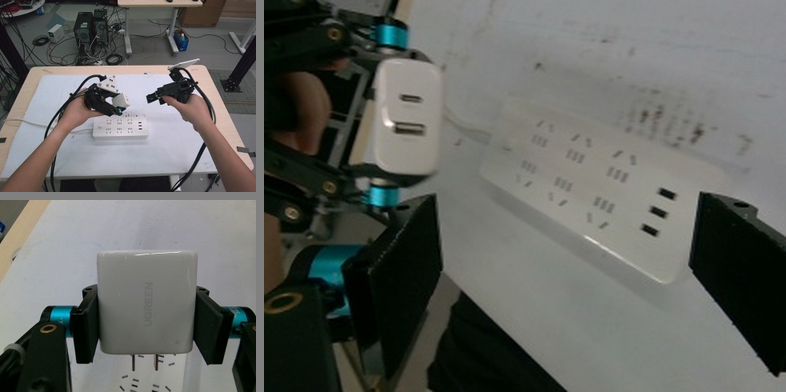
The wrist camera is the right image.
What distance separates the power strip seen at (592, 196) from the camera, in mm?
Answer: Approximately 280 mm.
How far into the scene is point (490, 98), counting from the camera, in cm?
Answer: Approximately 40.9 cm.
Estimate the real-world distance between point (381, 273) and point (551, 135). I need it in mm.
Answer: Approximately 255 mm.
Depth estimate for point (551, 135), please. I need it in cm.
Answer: Approximately 31.2 cm.
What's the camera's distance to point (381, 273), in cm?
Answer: Approximately 7.1 cm.
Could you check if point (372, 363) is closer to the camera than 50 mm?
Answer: No.
